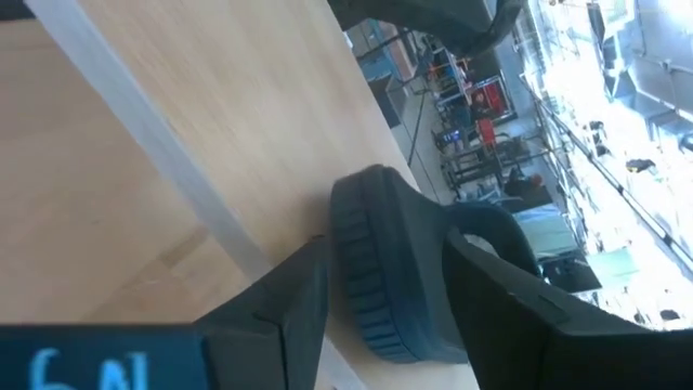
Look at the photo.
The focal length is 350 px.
**In terms of distance from the camera, by what margin does point x=589, y=63 exceed the black slide near x=406, y=271? Tell me briefly.**
Close to 3870mm.

**How far does point x=223, y=288 lie from the point of view of this shot? Answer in a sentence.**
It's 264mm away.

**Is point x=631, y=31 nearer the camera than point x=28, y=17 is?**
No

**Please determine whether point x=485, y=359 is closer to the camera than point x=627, y=104.**
Yes

**What's the camera depth reading for point x=102, y=54? Tell me briefly.**
Roughly 77mm.

